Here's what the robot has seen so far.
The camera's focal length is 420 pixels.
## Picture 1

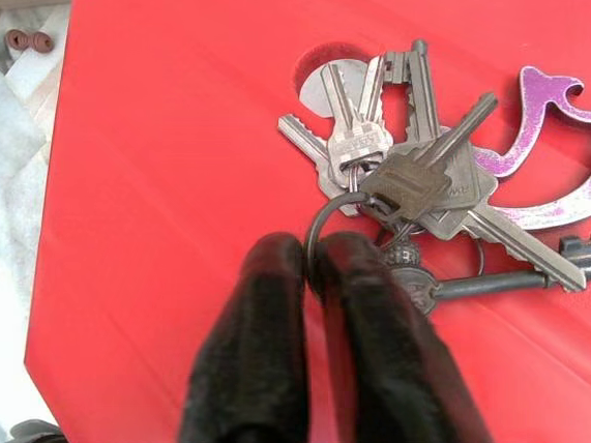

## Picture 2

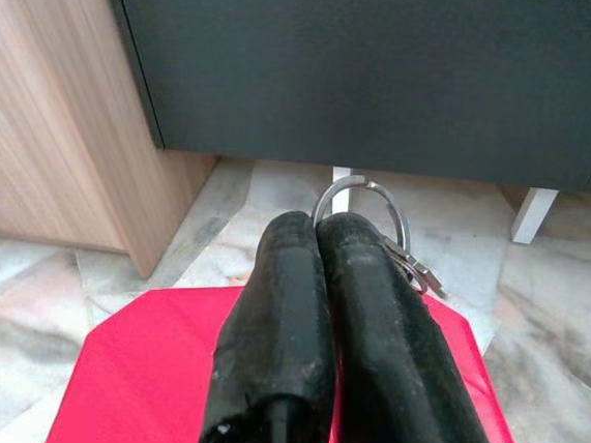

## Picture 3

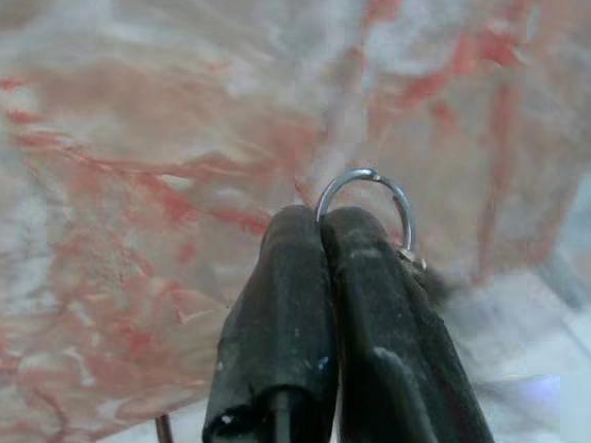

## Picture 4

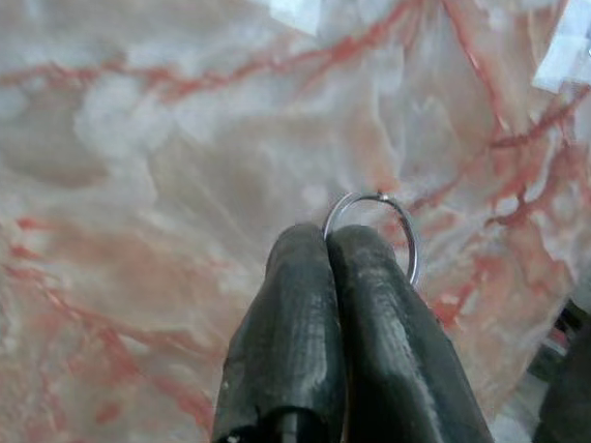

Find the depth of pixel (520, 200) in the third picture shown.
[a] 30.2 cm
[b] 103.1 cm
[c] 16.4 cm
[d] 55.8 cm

d

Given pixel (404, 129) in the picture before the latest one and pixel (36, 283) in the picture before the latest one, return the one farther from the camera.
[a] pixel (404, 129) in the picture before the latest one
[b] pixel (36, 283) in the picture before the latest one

a

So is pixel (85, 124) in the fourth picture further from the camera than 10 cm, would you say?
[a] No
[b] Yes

b

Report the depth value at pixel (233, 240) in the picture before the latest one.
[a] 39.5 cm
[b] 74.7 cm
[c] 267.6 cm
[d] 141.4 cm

a

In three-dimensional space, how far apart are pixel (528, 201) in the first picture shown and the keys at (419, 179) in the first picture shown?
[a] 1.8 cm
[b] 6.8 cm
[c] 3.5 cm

c

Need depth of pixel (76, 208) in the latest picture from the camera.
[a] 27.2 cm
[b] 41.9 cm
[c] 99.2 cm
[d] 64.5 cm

a

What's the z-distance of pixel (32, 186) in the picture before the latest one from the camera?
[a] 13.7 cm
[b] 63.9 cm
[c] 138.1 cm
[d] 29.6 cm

d

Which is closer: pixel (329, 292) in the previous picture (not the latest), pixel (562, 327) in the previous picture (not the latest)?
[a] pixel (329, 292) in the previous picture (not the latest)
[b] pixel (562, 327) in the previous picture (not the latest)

a

